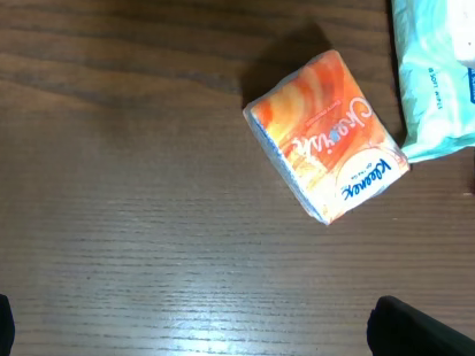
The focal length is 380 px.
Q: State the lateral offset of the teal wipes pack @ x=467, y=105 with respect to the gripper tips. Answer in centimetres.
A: 13.5 cm right
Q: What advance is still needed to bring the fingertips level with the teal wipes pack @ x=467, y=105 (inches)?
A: 4.3 in
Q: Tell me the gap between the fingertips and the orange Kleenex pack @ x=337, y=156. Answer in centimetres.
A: 12.2 cm
